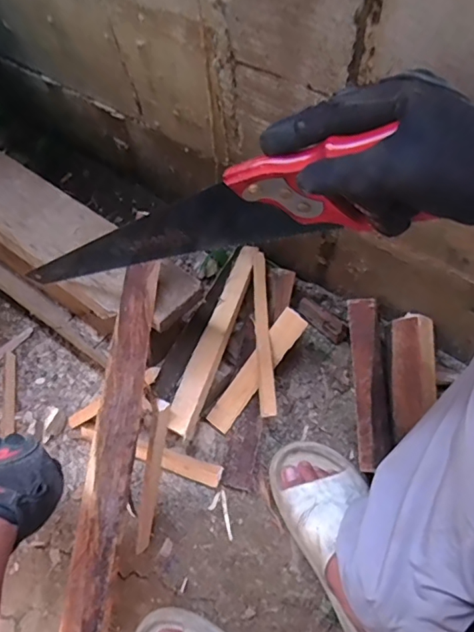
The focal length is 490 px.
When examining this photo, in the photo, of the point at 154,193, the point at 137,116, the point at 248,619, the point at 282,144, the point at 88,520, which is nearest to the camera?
the point at 282,144

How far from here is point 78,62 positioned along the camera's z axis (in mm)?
713

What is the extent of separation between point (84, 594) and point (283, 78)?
0.58 meters

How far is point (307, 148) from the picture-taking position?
0.34m

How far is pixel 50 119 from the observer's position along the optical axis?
913 millimetres

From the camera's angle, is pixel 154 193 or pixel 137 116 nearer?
pixel 137 116

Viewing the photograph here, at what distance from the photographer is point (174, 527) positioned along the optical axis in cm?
69.5

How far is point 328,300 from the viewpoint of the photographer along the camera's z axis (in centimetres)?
81.0

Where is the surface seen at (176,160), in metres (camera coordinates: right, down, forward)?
(-0.094, -0.241, 0.766)

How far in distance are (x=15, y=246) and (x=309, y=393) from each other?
462 millimetres

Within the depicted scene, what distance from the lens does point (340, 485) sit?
2.120ft

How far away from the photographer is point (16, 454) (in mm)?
441

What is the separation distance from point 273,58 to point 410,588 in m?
0.55

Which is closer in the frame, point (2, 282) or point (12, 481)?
point (12, 481)

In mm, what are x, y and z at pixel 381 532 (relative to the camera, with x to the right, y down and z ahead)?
(153, 231, 527)

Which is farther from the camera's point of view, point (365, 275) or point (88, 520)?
point (365, 275)

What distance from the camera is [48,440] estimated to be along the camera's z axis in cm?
74.5

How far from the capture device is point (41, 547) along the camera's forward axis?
69.7 cm

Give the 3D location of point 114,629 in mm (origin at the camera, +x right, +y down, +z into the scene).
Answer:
(-162, 414, 654)

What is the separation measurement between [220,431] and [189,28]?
0.52 metres

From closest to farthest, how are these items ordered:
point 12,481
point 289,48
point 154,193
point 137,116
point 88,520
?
point 12,481 → point 289,48 → point 88,520 → point 137,116 → point 154,193

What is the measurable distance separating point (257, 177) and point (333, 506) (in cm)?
44.0

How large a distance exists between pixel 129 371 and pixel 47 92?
55.9 cm
